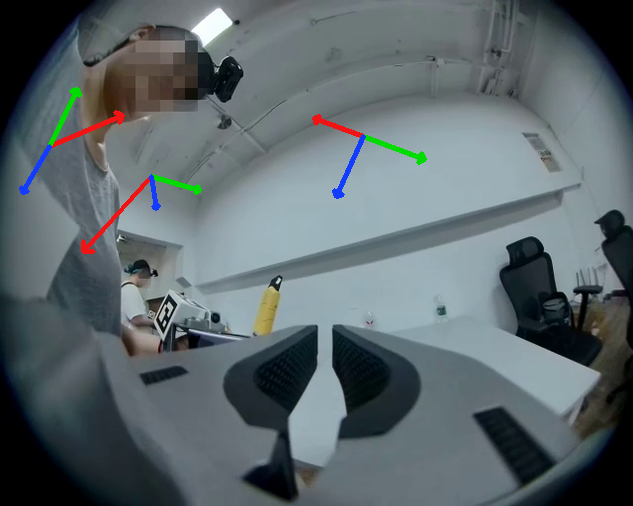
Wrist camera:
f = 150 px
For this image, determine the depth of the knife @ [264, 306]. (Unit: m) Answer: about 0.17 metres
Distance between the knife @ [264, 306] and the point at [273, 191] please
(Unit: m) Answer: about 1.55 metres
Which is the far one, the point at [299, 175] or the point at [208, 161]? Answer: the point at [208, 161]
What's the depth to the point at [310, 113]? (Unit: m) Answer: about 1.37 metres
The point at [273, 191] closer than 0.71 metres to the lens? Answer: no
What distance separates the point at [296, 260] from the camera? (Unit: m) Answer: about 1.28 metres
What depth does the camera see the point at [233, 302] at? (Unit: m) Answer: about 1.61 metres
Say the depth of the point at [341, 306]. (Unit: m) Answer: about 1.17 metres
